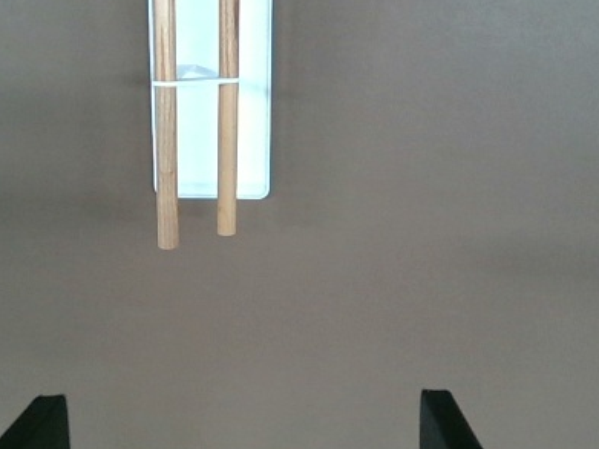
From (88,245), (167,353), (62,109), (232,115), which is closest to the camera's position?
(232,115)

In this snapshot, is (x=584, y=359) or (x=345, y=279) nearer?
(x=345, y=279)

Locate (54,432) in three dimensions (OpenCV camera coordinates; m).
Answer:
(-0.059, 0.050, 0.145)

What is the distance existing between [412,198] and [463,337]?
6.25 inches

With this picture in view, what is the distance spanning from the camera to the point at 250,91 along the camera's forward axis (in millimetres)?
518

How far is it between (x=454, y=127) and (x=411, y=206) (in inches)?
3.26

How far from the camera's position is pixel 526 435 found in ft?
2.151

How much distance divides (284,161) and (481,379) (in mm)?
309

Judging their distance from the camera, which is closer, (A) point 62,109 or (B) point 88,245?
(A) point 62,109

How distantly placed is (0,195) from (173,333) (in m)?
0.210

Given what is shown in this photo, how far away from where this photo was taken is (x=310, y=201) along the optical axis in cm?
55.9

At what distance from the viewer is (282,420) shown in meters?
0.636

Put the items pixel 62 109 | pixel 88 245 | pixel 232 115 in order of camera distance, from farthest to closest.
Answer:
pixel 88 245, pixel 62 109, pixel 232 115

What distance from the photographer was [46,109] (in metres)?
0.519

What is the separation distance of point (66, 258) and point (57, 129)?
0.408 ft

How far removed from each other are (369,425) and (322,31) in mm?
405

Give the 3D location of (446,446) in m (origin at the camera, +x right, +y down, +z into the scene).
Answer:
(0.030, 0.045, 0.126)

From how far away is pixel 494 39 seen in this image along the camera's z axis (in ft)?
1.702

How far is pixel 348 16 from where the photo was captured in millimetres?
506

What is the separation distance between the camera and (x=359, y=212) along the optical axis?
56.5 centimetres

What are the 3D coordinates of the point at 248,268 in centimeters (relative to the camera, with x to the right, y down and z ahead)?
(-4.9, 4.2, 57.8)

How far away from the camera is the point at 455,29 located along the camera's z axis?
51.4cm
